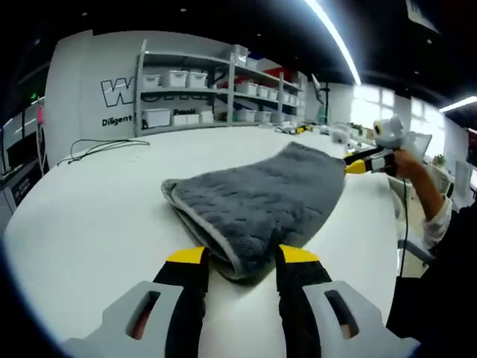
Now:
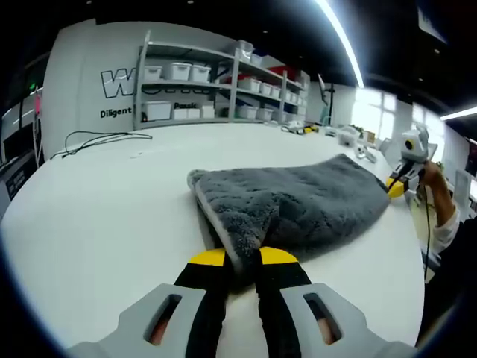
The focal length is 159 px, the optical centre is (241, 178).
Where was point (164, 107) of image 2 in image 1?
[163, 113]
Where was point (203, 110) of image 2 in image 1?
[202, 115]
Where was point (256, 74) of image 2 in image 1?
[253, 78]
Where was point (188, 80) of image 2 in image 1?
[185, 86]
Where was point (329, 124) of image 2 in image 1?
[325, 123]
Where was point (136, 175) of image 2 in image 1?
[134, 175]
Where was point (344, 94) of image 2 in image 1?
[342, 92]
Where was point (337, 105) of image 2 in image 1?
[335, 104]
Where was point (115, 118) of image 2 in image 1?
[116, 126]
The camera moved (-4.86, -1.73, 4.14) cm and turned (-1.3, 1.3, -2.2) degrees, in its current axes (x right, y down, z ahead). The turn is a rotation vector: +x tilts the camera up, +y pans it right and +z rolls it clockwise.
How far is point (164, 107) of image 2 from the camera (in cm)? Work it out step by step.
Same point in image 1: (163, 113)
Lens distortion: too large to triangulate
Depth by eye ≈ 193.7 cm
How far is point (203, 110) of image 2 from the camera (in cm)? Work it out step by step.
Same point in image 1: (202, 115)
Lens distortion: too large to triangulate
Depth by eye ≈ 243.3 cm
